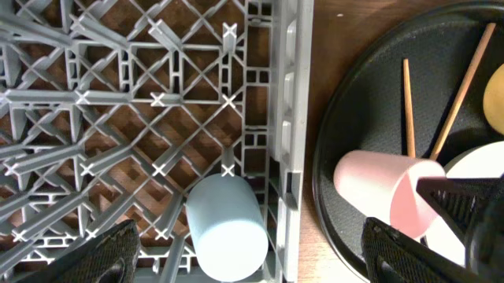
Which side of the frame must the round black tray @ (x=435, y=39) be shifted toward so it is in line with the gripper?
left
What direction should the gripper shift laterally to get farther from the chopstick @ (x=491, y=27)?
left
